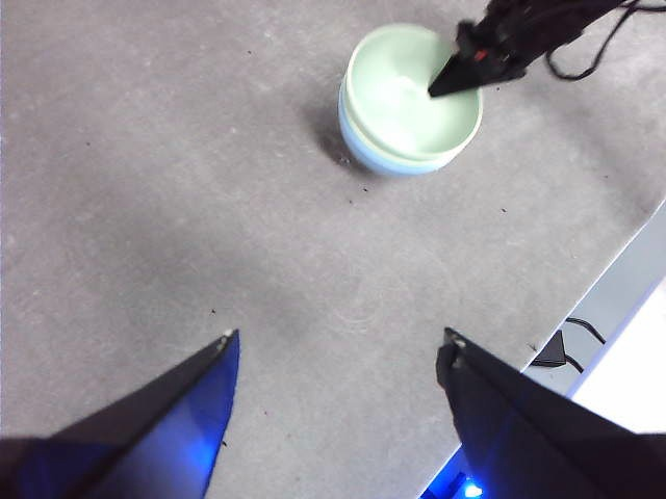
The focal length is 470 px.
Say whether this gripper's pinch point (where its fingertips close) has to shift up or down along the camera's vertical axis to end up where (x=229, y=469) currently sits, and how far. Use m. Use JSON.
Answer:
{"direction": "down", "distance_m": 0.166}

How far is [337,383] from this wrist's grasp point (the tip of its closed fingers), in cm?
34.2

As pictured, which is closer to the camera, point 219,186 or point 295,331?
point 295,331

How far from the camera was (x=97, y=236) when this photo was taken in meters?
0.49

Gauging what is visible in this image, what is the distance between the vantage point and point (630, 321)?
542 millimetres

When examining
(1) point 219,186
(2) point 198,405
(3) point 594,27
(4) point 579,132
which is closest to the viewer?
(2) point 198,405

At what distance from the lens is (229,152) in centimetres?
55.0

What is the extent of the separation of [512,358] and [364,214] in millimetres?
219

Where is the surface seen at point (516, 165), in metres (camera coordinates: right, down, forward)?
(0.222, -0.107, 0.599)

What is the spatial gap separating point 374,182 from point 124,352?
0.32 metres

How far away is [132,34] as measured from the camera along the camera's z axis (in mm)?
602

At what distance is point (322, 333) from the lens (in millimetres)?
476

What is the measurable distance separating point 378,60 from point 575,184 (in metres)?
0.30

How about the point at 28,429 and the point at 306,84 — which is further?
the point at 306,84

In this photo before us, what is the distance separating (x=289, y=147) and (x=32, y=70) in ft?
1.04

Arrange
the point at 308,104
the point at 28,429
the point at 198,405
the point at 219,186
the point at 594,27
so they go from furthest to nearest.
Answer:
the point at 594,27, the point at 308,104, the point at 219,186, the point at 28,429, the point at 198,405

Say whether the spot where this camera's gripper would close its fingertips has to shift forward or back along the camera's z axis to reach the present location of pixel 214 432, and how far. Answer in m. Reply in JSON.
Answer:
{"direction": "back", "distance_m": 0.022}

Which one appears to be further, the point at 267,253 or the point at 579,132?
the point at 579,132

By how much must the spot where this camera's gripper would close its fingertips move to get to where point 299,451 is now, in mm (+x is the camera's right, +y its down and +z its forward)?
(-38, 156, 297)

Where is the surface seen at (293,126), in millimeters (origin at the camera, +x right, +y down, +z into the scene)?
(-57, -152, 577)

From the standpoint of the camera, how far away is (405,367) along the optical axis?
474 mm

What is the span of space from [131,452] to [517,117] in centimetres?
65.3

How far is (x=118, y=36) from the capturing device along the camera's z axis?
23.50 inches

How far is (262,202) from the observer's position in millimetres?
527

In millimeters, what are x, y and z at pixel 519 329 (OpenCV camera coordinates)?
(191, 84, 507)

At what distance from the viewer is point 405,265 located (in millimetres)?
519

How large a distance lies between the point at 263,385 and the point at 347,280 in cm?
13.6
